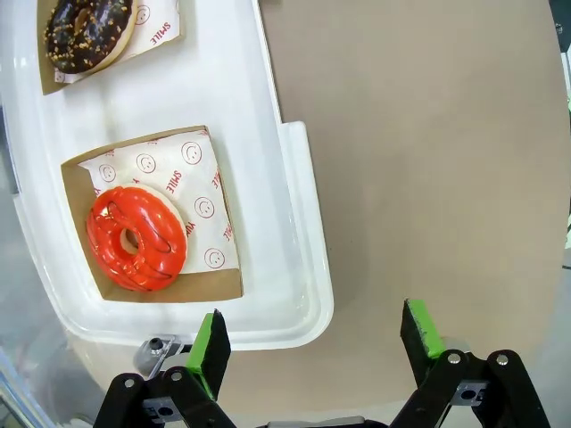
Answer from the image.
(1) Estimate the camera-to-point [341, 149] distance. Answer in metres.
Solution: 0.236 meters
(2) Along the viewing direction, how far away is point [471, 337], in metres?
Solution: 0.279 meters
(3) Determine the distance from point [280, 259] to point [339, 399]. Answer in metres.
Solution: 0.191 meters
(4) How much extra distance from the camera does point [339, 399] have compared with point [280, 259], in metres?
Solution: 0.063 meters
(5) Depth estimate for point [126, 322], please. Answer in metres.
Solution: 0.295 meters
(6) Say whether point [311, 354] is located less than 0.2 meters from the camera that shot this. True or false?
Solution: False
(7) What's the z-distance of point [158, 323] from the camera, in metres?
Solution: 0.286 meters
